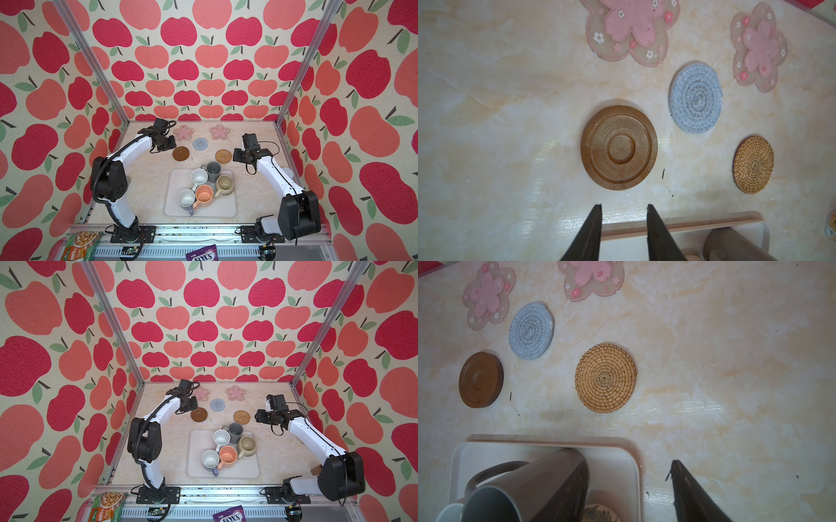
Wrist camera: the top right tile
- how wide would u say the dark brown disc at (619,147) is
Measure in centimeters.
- 10.8 centimeters
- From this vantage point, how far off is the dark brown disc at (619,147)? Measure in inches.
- 8.0 inches
